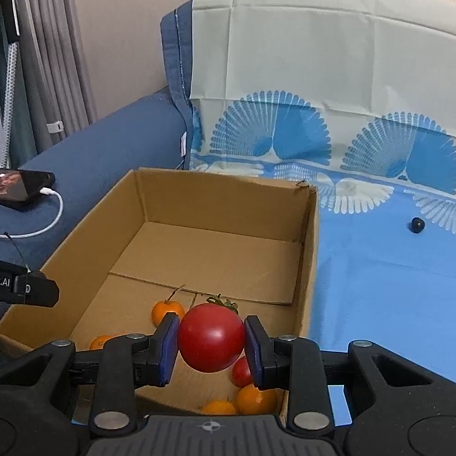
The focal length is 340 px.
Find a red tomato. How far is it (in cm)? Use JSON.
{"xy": [211, 334], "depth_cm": 12.8}
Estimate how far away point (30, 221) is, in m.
0.399
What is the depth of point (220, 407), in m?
0.287
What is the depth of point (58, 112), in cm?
93.8
